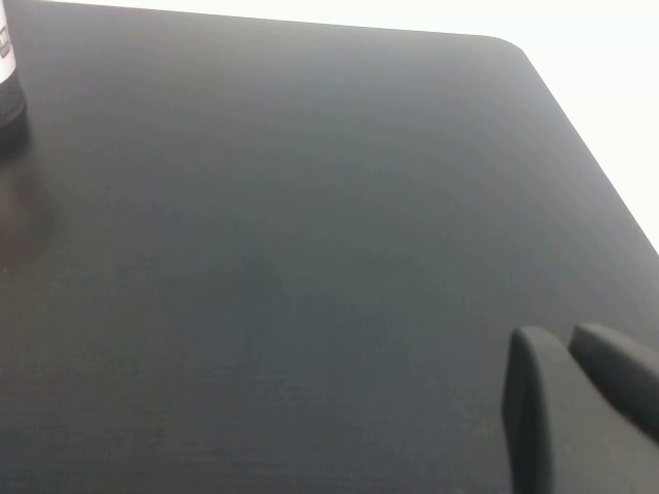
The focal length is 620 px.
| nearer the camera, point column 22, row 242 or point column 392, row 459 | point column 392, row 459 |
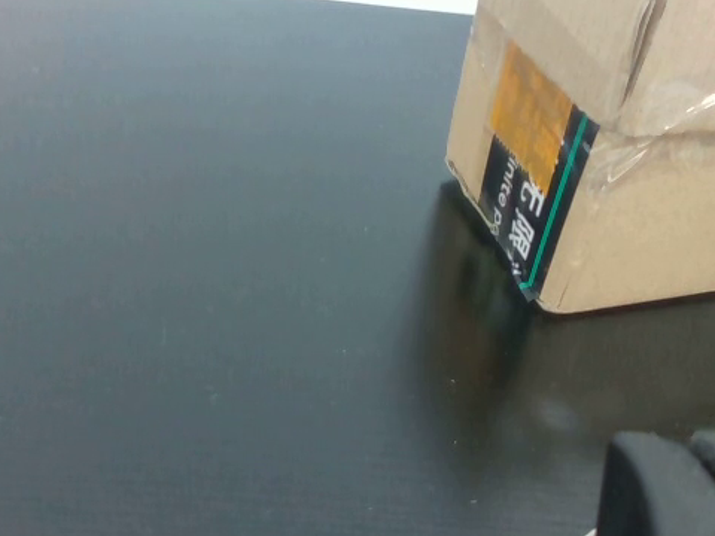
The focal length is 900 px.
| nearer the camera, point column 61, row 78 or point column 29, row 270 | point column 29, row 270 |
